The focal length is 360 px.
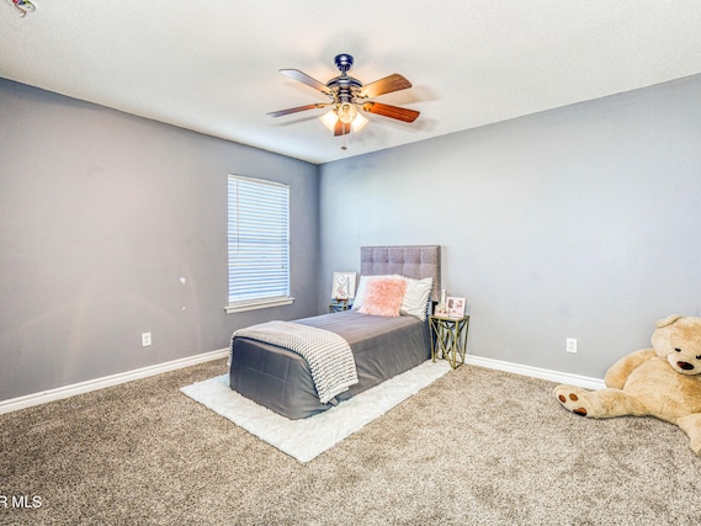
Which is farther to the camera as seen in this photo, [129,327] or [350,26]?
[129,327]

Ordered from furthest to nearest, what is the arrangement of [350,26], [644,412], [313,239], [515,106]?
[313,239] > [515,106] > [644,412] > [350,26]

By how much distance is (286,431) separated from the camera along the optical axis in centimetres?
231

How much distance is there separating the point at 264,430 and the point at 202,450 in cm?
38

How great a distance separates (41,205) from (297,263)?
273 cm

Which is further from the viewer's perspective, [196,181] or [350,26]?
[196,181]

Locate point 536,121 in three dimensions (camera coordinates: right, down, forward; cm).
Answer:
(172, -131, 328)

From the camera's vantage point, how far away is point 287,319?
186 inches

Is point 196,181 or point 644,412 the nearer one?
point 644,412

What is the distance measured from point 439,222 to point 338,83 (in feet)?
6.95

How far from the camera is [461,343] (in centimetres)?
379

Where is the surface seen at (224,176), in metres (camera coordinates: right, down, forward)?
(-1.42, -0.98, 4.03)

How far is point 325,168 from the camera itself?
16.6 feet

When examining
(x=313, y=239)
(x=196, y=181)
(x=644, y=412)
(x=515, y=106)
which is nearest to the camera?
(x=644, y=412)

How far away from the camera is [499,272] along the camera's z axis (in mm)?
3541

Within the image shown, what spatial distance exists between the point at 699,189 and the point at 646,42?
1157mm

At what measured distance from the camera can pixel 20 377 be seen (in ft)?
8.86

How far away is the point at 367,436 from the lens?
2264 millimetres

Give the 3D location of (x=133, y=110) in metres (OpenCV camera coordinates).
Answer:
(-1.95, -1.37, 3.20)

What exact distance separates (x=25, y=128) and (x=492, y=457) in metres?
3.99

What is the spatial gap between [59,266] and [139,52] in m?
1.82

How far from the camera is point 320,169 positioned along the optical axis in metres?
5.12

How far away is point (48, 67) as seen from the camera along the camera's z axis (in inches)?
96.9
